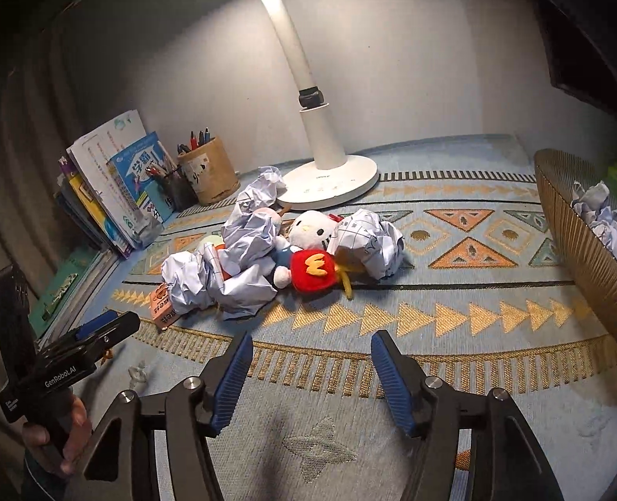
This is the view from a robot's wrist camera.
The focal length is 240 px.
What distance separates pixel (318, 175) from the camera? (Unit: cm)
35.3
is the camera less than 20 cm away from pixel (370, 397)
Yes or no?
yes
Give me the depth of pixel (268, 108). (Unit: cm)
38.6
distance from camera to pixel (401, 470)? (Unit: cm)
8.0
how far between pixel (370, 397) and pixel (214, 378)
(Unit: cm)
9.5
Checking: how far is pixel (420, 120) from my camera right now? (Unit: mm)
327
